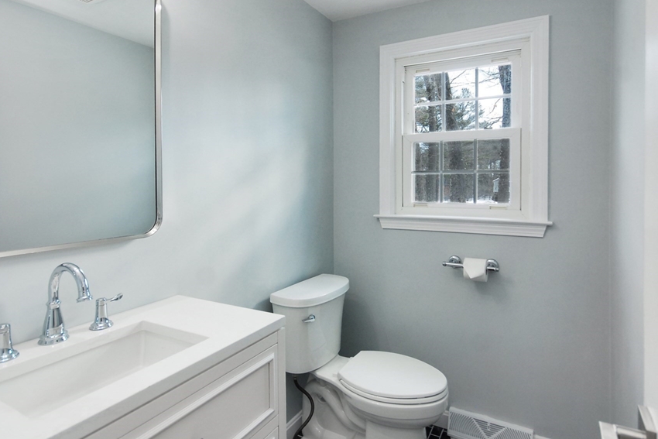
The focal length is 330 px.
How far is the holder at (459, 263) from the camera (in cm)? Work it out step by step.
Edges: (443, 261), (499, 266)
True size ≈ 29.4 cm
Size in the image = √((499 - 443)² + (266 - 261)²) = 56 px
Distance = focal length × true size / size in the image = 330 × 29.4 / 56 = 173.2 cm
